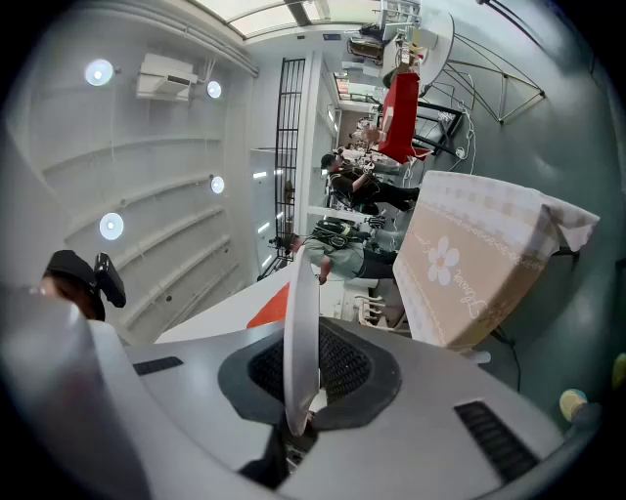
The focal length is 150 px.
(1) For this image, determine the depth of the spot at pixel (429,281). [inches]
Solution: 19.1
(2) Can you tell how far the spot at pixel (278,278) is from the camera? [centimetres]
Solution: 335.9
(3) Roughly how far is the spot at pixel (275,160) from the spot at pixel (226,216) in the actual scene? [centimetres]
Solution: 340.6
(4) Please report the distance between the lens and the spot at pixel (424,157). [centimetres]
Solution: 102.9
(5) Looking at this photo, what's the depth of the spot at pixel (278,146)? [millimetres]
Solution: 4518
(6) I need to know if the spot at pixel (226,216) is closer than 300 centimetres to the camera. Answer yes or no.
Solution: no
